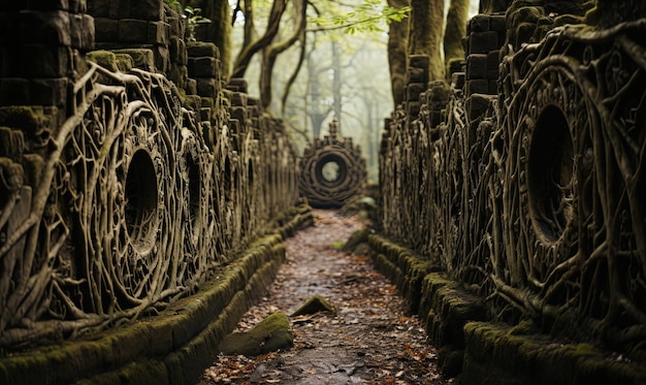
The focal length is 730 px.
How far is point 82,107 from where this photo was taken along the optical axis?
5672mm

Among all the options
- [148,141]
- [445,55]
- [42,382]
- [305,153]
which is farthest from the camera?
[305,153]

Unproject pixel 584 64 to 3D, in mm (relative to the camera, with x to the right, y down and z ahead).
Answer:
(1892, -925, 5293)

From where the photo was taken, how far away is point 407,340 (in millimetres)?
9203

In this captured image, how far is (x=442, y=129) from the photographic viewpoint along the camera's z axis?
1075 cm

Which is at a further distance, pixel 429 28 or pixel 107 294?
pixel 429 28

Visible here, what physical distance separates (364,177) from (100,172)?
27952mm

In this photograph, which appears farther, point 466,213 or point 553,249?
point 466,213

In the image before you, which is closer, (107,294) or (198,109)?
(107,294)

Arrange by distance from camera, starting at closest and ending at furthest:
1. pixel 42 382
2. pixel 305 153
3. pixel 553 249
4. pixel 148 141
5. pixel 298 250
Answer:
1. pixel 42 382
2. pixel 553 249
3. pixel 148 141
4. pixel 298 250
5. pixel 305 153

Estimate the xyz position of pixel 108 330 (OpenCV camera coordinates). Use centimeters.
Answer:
(-176, 114, 602)

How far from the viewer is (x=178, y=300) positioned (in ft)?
27.3

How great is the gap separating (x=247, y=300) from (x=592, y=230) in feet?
23.1

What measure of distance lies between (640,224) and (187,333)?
464 cm

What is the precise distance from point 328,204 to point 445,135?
2303 cm

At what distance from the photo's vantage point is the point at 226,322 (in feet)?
30.7

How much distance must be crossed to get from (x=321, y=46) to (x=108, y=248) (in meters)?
54.3

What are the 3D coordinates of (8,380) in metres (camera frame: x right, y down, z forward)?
(-1.86, 1.11, 4.33)

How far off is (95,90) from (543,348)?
4.03 m

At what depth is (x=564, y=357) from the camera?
4891mm

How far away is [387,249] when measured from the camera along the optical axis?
48.2 ft

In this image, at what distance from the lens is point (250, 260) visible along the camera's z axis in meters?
12.5

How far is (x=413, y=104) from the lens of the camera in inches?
547
